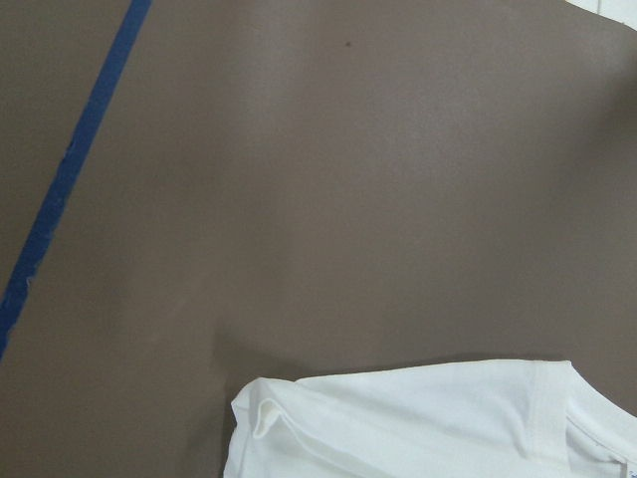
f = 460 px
### Find the distance between point (82, 429) and the camera. Give it in inches. Digits only.
8.4

### Find the distance between point (290, 282) and the camera. Give it in inches. Digits only.
10.0

### Find the distance between point (300, 37) and the camera. Give it in inches. Digits only.
11.2

### Find the distance between point (210, 279) and the camera. Give it in inches. Digits only.
9.5

### Find the distance between point (459, 431) and the camera. Give it in inches. Digits only.
10.4

### Find the distance between point (253, 370) and the camera. Give it in inches. Digits only.
9.4

### Need depth of point (387, 131) from the camera. Give it in inches. Digits only.
11.4

